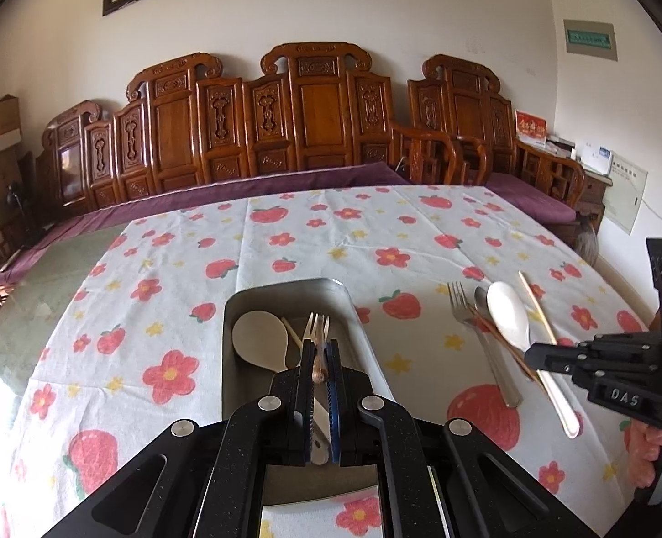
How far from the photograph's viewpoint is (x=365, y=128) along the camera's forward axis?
1.21 m

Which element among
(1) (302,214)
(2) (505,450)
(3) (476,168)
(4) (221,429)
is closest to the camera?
(4) (221,429)

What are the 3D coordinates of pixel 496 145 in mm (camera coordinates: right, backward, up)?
(954, -1299, 711)

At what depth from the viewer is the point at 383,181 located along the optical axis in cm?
105.3

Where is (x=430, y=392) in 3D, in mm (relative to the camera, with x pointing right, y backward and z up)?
(95, -235, -115)

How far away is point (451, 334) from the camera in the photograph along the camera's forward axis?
293 mm

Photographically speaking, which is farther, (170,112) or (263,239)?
(170,112)

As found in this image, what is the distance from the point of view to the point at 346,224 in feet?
1.69

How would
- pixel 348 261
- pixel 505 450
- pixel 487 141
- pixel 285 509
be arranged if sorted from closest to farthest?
pixel 285 509
pixel 505 450
pixel 348 261
pixel 487 141

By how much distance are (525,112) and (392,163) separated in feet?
3.60

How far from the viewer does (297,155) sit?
120.3cm

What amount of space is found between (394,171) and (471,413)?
109.9 cm

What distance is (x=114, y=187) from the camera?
1.08 meters

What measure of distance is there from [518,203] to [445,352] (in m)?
0.92

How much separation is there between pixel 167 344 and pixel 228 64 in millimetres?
1317

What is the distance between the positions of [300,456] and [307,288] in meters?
0.23

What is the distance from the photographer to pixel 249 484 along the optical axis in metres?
0.04

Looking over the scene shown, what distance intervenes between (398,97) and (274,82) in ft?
2.01

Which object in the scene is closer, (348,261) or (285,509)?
(285,509)

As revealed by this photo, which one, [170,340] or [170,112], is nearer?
[170,340]

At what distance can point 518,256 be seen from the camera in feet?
1.40

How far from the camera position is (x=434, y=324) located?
1.011ft

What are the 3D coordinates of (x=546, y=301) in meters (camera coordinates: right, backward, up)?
(0.323, -0.328, -0.045)
